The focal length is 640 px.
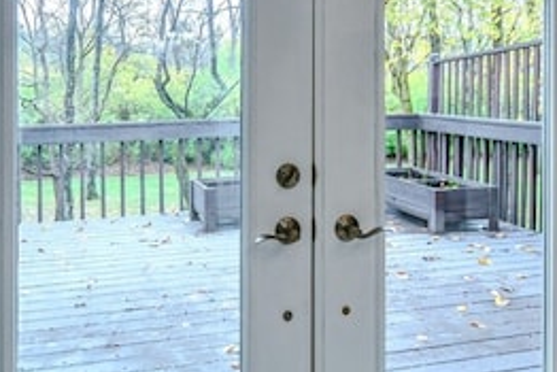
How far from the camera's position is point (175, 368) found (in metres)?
1.68

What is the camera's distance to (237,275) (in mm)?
1702

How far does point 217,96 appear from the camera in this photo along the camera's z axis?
5.24 feet

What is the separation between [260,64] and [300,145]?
0.24m

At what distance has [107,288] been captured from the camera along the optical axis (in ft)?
5.24

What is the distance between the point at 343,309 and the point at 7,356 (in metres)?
0.85

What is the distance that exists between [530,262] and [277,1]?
1.11m

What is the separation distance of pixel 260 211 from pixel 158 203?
0.26 metres

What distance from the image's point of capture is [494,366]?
2050 mm

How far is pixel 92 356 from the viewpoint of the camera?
1.60 m

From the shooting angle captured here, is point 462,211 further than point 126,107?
Yes

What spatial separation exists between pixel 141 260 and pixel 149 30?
577mm

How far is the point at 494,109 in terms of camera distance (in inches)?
75.1

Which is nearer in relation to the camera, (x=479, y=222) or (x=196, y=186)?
(x=196, y=186)

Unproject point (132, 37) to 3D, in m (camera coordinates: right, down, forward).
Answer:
(-0.36, -0.37, 1.51)

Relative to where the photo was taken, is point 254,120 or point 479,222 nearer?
point 254,120

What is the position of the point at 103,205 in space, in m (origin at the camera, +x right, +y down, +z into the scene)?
(-0.43, 0.04, 1.55)

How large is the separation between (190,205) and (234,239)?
0.15 meters

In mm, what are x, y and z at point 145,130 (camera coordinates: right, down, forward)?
(-334, -140, 1560)

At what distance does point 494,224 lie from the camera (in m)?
1.98

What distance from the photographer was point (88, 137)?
151 cm
